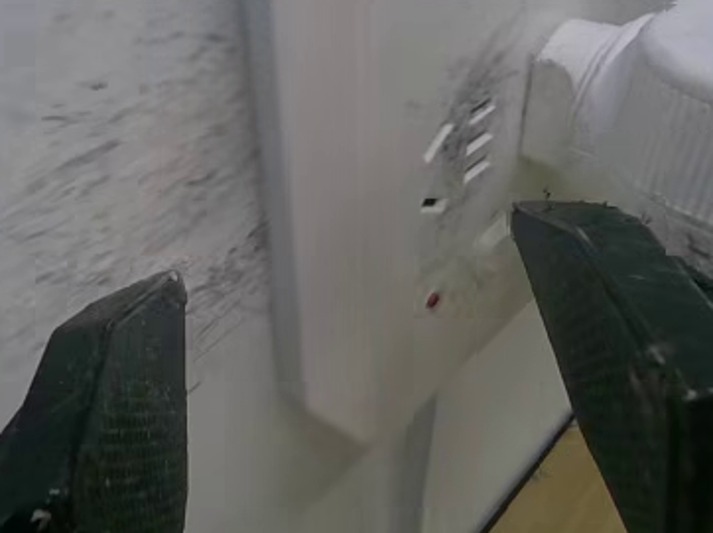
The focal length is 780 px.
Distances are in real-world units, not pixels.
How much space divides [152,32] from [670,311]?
82 millimetres

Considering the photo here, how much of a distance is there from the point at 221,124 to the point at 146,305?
4.9 centimetres

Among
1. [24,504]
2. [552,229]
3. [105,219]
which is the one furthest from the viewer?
[105,219]

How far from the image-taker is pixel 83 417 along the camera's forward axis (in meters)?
0.07

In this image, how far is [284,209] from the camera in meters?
0.14

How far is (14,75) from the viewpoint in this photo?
0.10 m

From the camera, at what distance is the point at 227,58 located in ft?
0.41

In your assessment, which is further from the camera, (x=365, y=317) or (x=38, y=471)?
(x=365, y=317)

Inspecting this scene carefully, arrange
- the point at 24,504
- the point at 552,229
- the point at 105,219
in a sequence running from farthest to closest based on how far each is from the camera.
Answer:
the point at 105,219 > the point at 552,229 > the point at 24,504

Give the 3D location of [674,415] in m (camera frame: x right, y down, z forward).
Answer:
(0.026, 0.012, 0.066)

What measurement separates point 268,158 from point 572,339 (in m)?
0.07

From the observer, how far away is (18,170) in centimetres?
11.1

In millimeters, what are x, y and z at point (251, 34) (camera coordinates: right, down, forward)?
(-17, -37, 122)

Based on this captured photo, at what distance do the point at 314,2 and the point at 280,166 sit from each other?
0.098 ft

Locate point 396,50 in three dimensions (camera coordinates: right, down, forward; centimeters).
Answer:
(0.7, -3.6, 13.0)

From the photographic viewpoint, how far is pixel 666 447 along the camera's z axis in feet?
0.22

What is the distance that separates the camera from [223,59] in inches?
4.92

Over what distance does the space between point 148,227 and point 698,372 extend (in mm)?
91

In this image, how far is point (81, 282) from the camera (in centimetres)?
12.7

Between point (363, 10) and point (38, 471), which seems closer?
point (38, 471)

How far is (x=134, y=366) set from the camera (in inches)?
3.27

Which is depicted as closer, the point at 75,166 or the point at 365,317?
the point at 75,166
